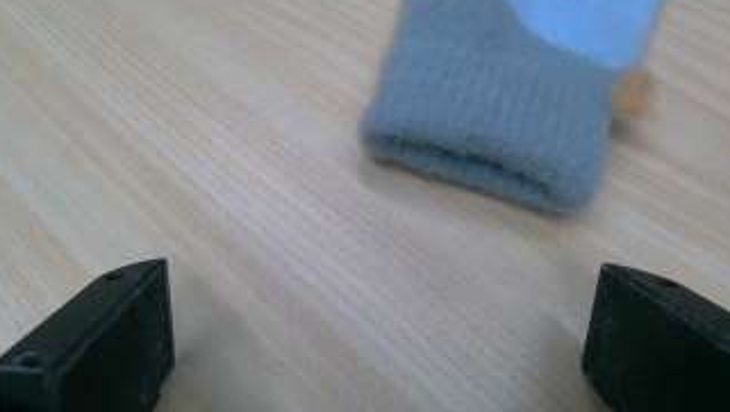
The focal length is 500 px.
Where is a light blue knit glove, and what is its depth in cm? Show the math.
Pixel: (515, 44)
Opposite edges: (396, 29), (611, 96)
Apparent size = sqrt((611 - 396)^2 + (96 - 29)^2) = 225 px
Actual size: about 5.7 cm
Distance = focal length * actual size / apparent size = 500 * 5.7 / 225 = 12.7 cm
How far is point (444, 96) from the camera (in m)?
0.116
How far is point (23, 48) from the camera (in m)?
0.146
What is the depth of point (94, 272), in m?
0.111
